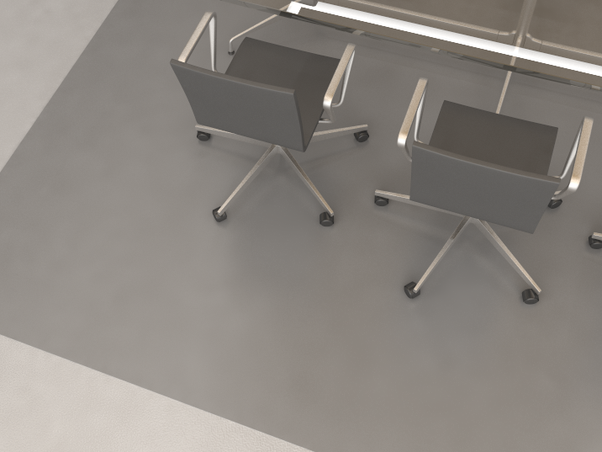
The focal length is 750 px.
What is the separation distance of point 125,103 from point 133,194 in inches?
19.4

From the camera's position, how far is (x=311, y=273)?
9.32 feet

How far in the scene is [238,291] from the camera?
2819mm

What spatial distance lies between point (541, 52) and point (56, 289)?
1946 millimetres

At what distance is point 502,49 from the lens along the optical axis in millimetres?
2403

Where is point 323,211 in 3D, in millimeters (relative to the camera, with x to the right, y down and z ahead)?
(89, -57, 2975)

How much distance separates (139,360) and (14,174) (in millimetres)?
1040

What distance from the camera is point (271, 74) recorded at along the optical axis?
2791 millimetres

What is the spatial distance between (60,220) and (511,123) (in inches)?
70.6

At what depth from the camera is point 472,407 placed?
8.38 feet

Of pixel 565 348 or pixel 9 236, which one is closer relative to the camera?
pixel 565 348

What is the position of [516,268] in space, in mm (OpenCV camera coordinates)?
(785, 153, 2719)

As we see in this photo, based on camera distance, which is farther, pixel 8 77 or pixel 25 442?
pixel 8 77

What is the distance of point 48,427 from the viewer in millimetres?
2606

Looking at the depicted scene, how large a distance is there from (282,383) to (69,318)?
0.84 meters

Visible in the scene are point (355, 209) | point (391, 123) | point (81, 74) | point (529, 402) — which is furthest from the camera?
point (81, 74)

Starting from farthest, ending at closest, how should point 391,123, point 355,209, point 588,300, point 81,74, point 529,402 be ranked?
point 81,74 > point 391,123 > point 355,209 > point 588,300 > point 529,402

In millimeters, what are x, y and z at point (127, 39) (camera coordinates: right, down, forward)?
(-819, -876, 3501)

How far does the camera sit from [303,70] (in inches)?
110

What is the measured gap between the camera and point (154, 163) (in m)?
3.14

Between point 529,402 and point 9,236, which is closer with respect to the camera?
point 529,402

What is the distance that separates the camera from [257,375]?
2.65 m

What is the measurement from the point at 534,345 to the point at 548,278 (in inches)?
10.9
